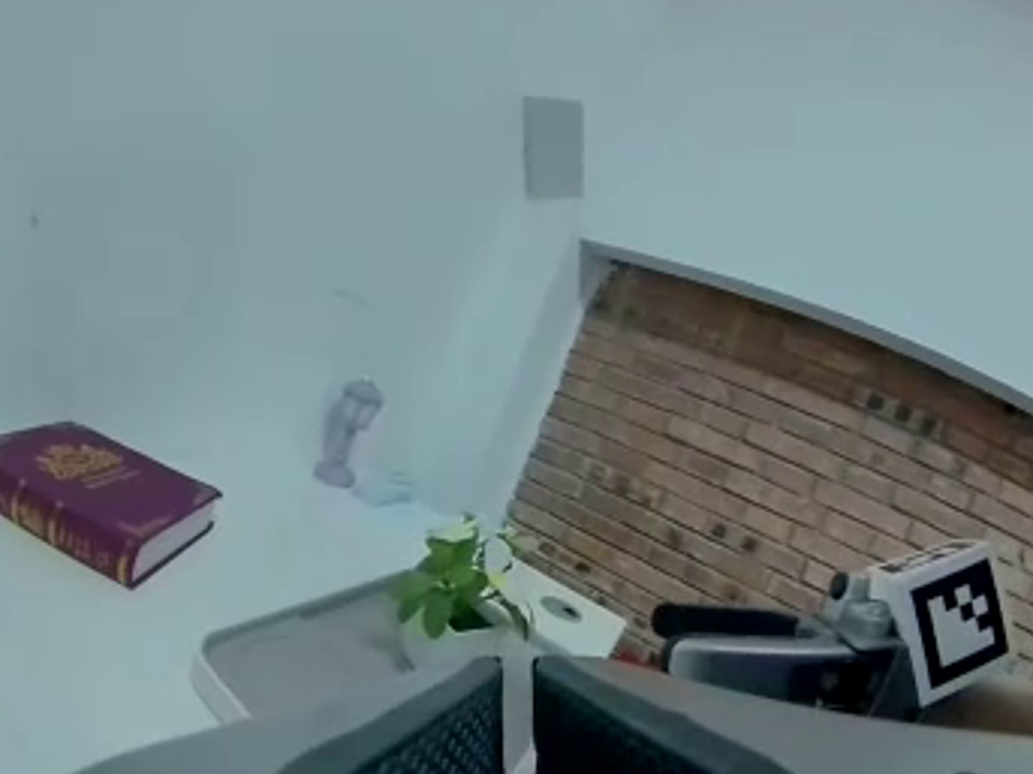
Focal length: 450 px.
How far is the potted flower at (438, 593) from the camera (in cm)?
34.7
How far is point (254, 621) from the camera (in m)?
0.308
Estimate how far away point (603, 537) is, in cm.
107.3
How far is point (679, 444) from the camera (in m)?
1.015
